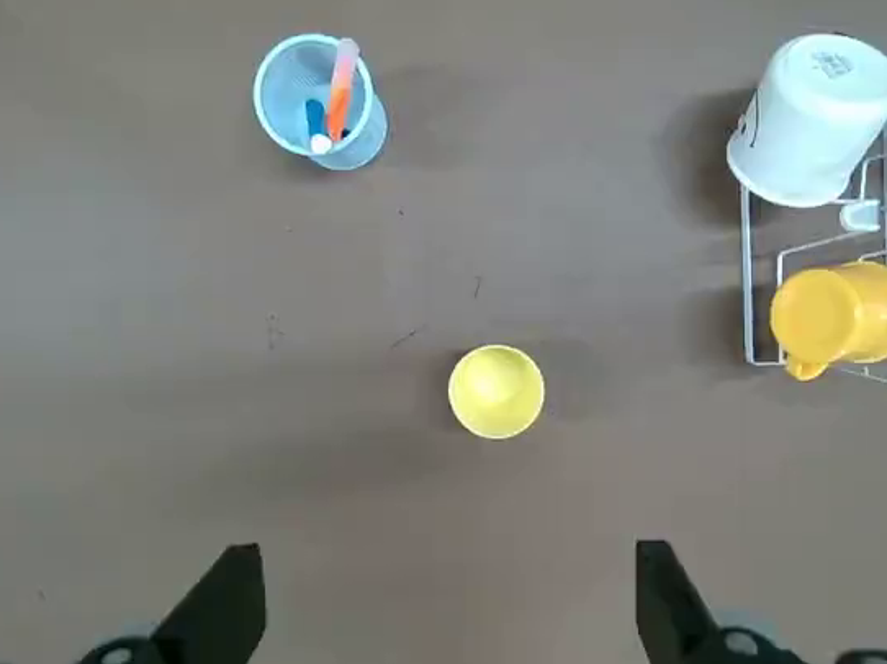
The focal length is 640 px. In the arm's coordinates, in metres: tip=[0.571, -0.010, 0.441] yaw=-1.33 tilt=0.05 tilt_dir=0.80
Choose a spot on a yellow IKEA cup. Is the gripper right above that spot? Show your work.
Yellow IKEA cup: at (853, 311)
Going straight down, the gripper lands at: (493, 352)
Gap right in the picture: about 0.242 m
Gap up in the picture: about 0.039 m
Picture right, in the arm's axes = (cos(yaw), sin(yaw)) = (cos(-1.33), sin(-1.33)) = (0.238, -0.971)
Picture up, in the arm's axes = (-sin(yaw), cos(yaw)) = (0.971, 0.238)
Move = gap right * picture right + gap up * picture up = 0.242 * (0.238, -0.971) + 0.039 * (0.971, 0.238) = (0.095, -0.226) m
Target = tip + move = (0.571, -0.010) + (0.095, -0.226) = (0.666, -0.236) m
Length of the move = sqrt(0.095^2 + (-0.226)^2) = 0.245 m
Lined up (within 0.02 m)? 0.245 >= 0.02, so no
